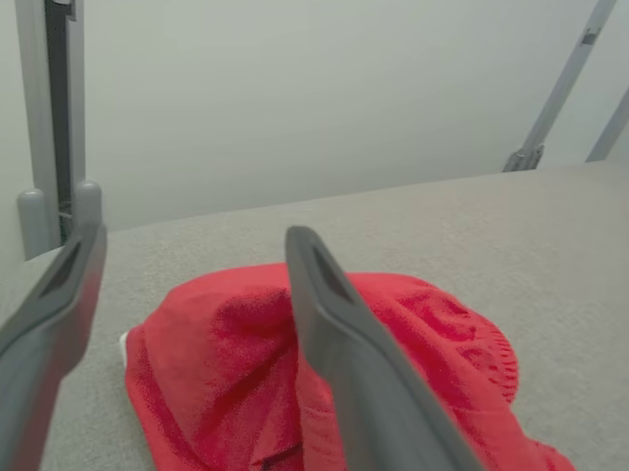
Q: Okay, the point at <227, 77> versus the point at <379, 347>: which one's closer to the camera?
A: point at <379, 347>
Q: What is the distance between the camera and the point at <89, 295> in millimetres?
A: 83
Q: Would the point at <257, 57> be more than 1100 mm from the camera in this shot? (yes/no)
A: no
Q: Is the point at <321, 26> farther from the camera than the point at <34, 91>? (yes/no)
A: yes
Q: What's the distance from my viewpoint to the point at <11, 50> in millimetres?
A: 445
